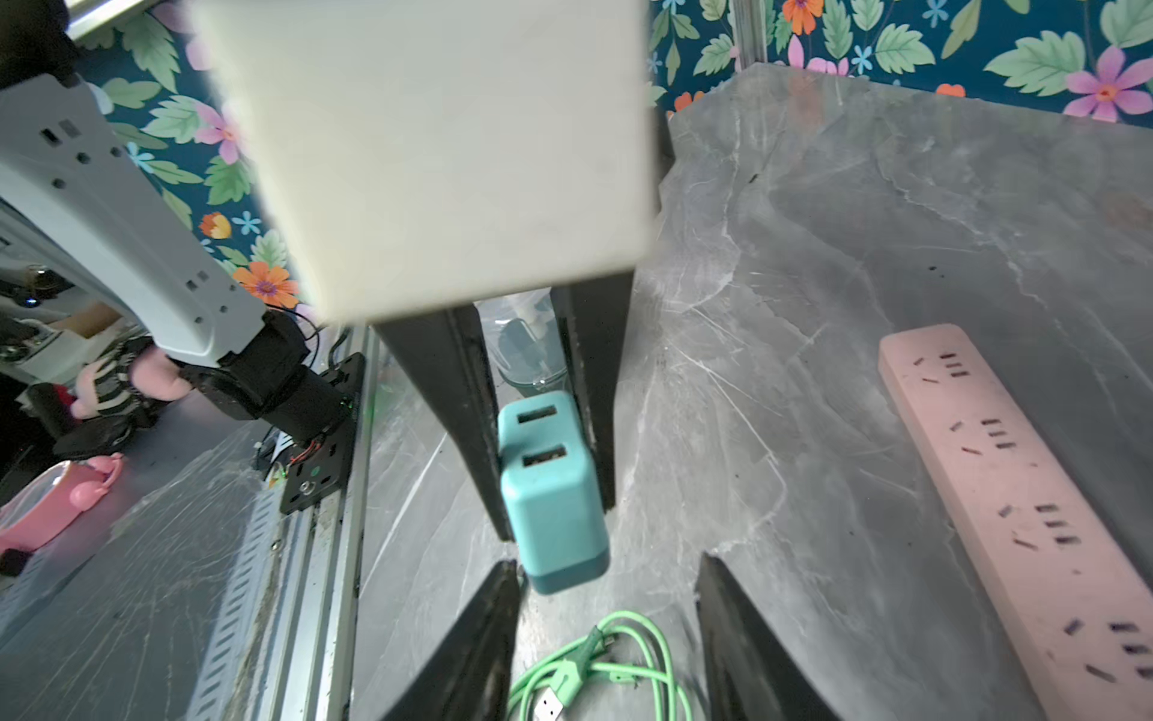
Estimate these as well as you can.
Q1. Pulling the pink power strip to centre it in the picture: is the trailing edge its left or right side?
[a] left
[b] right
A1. b

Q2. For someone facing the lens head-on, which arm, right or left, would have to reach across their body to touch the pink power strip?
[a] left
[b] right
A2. b

